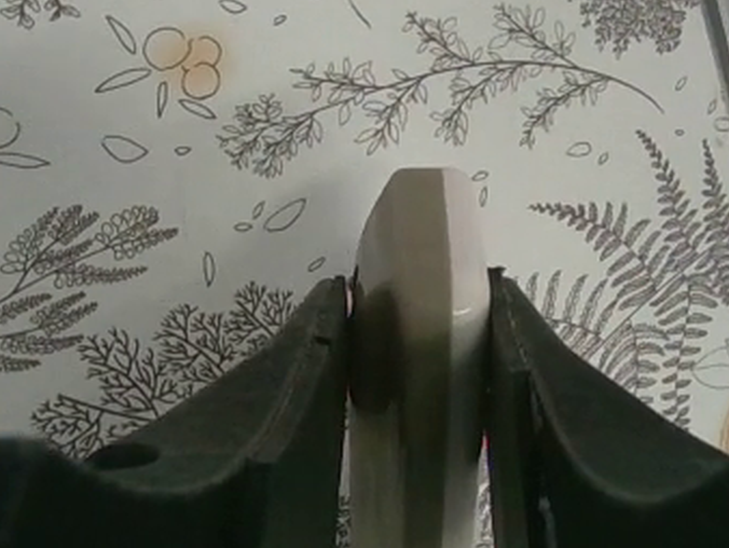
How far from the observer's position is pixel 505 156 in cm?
22.0

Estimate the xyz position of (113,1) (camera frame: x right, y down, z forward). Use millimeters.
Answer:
(-51, -55, 170)

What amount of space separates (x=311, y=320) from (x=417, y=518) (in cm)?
3.3

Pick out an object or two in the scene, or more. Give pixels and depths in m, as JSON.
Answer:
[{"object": "white remote control", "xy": [413, 462], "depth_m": 0.126}]

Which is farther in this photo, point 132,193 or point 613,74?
point 613,74

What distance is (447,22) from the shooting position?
0.205m

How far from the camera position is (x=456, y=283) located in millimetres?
122

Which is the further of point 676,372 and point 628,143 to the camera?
point 676,372

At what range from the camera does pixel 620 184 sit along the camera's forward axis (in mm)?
239

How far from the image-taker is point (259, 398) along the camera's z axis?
95mm

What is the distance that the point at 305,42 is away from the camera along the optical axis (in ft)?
0.623

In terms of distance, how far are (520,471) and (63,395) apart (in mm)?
121

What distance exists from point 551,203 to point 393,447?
0.119m

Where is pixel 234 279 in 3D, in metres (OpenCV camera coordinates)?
(-0.029, 0.001, 0.192)

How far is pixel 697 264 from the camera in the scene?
0.260 meters

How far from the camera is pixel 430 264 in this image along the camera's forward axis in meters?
0.124

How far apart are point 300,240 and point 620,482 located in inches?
5.48

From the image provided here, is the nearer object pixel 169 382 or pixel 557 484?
pixel 557 484
